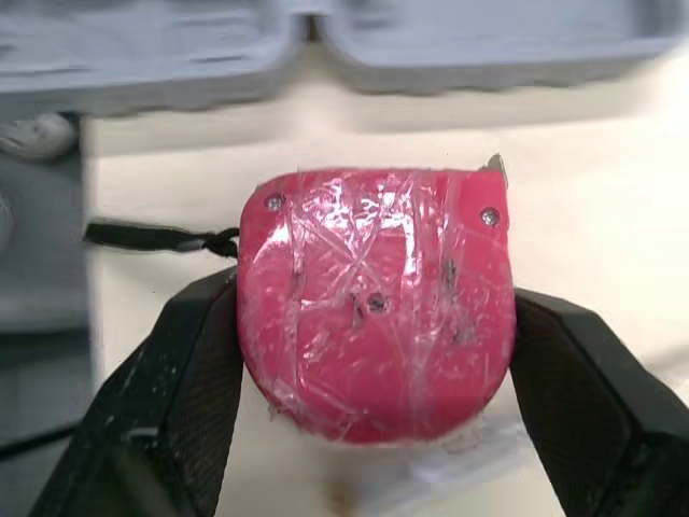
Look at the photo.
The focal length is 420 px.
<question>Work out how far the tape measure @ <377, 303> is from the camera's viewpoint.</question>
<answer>About 8.1 cm from the camera.</answer>
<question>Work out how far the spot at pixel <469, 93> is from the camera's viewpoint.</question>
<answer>About 14.0 cm from the camera.</answer>
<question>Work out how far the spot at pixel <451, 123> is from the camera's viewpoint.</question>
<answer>About 13.7 cm from the camera.</answer>
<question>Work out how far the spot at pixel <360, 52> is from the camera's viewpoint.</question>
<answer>About 11.9 cm from the camera.</answer>
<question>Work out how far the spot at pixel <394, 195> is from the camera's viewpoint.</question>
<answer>About 8.8 cm from the camera.</answer>
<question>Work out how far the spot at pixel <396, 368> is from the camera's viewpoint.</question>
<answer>About 7.9 cm from the camera.</answer>
